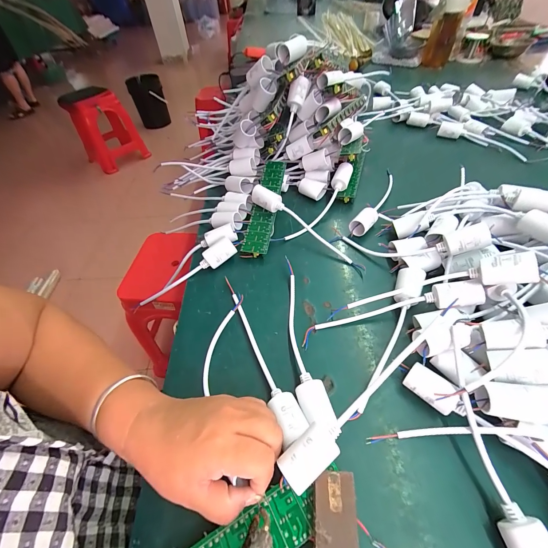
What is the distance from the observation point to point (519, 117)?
22.31 inches

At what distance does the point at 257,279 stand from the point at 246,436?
210 mm

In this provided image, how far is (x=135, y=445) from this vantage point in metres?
0.21

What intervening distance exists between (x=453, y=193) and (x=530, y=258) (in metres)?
0.16

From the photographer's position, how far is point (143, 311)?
2.583 feet

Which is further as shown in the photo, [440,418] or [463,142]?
[463,142]

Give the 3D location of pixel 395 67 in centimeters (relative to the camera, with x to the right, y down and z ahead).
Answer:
(40.0, -68.4, 90.2)

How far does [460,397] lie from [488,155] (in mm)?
535

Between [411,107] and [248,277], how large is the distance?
57.9 centimetres

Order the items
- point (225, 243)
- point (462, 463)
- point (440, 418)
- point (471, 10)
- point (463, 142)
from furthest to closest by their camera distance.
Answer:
point (471, 10), point (463, 142), point (225, 243), point (440, 418), point (462, 463)

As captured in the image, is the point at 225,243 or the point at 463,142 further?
the point at 463,142

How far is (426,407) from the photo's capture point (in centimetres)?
26.6

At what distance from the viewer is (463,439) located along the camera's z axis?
24.0 centimetres

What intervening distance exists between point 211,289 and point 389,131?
0.57 m

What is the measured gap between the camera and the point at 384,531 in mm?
213

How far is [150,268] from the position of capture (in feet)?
2.62

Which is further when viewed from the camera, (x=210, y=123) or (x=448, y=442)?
(x=210, y=123)

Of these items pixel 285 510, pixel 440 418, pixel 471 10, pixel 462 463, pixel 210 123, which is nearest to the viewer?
pixel 285 510

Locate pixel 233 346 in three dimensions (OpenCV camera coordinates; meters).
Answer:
(-0.048, 0.084, 0.313)

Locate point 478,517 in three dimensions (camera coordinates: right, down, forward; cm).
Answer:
(16.1, 19.2, 21.4)

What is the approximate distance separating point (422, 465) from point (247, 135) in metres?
0.50

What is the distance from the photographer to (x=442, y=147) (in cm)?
59.5

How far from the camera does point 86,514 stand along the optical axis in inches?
8.62
